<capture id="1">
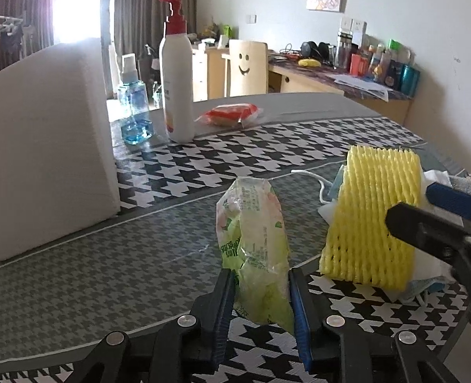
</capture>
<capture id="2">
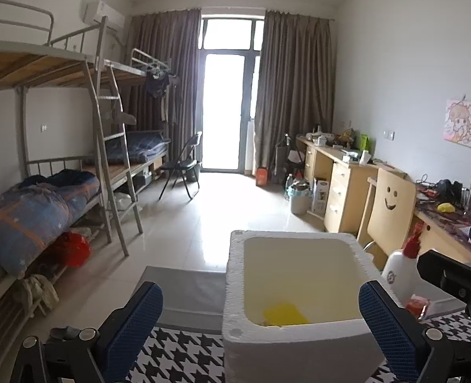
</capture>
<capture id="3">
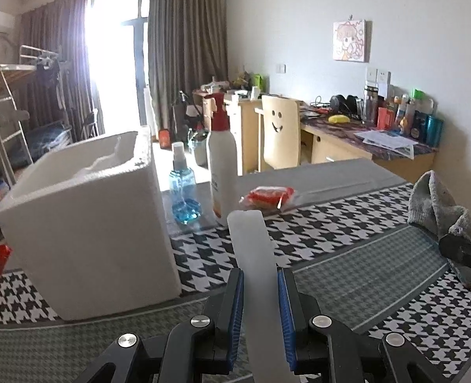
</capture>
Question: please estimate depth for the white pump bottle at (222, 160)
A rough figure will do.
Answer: The distance from the camera to the white pump bottle at (222, 160) is 33 centimeters.

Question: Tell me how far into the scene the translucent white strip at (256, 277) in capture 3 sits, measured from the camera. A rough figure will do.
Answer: The translucent white strip at (256, 277) in capture 3 sits 12 centimeters from the camera.

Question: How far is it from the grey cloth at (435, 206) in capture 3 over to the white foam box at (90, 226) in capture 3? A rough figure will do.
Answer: In the real scene, the grey cloth at (435, 206) in capture 3 and the white foam box at (90, 226) in capture 3 are separated by 28 centimeters, point to point.

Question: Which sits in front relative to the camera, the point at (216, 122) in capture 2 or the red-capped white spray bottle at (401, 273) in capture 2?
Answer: Of the red-capped white spray bottle at (401, 273) in capture 2 and the point at (216, 122) in capture 2, the one nearer the lens is the red-capped white spray bottle at (401, 273) in capture 2.

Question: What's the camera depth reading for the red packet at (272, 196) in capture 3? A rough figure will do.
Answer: The red packet at (272, 196) in capture 3 is at a depth of 40 centimeters.

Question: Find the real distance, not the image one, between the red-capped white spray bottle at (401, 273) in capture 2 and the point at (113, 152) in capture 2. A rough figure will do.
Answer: The segment joining the red-capped white spray bottle at (401, 273) in capture 2 and the point at (113, 152) in capture 2 has a length of 310 centimeters.

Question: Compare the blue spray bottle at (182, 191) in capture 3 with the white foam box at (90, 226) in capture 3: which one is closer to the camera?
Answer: Of the blue spray bottle at (182, 191) in capture 3 and the white foam box at (90, 226) in capture 3, the lower depth value goes to the white foam box.

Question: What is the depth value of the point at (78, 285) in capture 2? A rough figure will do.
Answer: The point at (78, 285) in capture 2 is at a depth of 129 centimeters.

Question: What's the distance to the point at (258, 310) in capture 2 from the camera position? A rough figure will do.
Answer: The distance from the camera to the point at (258, 310) in capture 2 is 32 centimeters.

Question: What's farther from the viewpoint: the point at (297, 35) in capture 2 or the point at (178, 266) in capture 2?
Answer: Of the point at (297, 35) in capture 2 and the point at (178, 266) in capture 2, the one sitting further away is the point at (297, 35) in capture 2.

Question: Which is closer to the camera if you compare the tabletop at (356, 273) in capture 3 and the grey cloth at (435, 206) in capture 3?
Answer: Of the tabletop at (356, 273) in capture 3 and the grey cloth at (435, 206) in capture 3, the camera is closer to the grey cloth.

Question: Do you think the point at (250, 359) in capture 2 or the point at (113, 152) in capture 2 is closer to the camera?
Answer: In the comparison between the point at (250, 359) in capture 2 and the point at (113, 152) in capture 2, the closer to the camera is the point at (250, 359) in capture 2.

